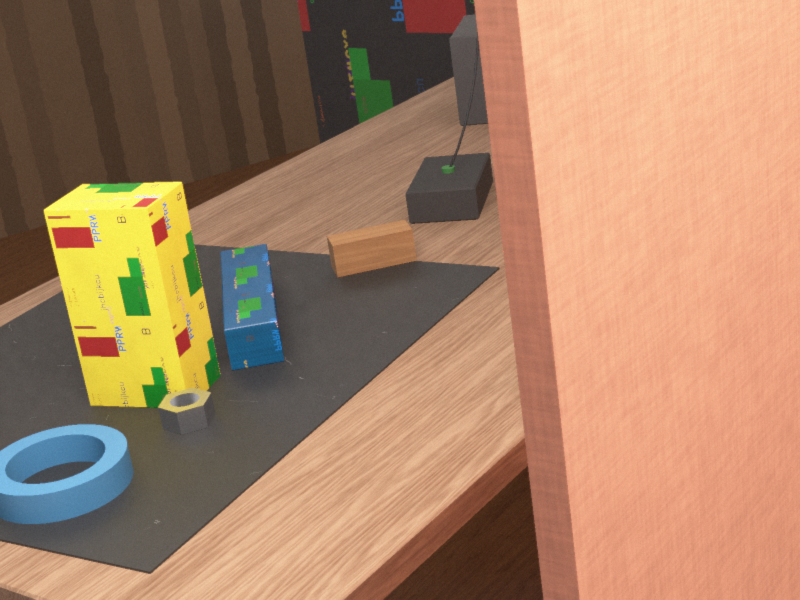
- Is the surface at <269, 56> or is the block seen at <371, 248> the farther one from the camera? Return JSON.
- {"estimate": "surface at <269, 56>"}
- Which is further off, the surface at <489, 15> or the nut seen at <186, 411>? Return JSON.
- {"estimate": "nut seen at <186, 411>"}
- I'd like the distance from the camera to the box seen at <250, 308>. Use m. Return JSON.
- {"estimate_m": 1.30}
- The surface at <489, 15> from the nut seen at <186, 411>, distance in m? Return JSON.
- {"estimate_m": 0.65}
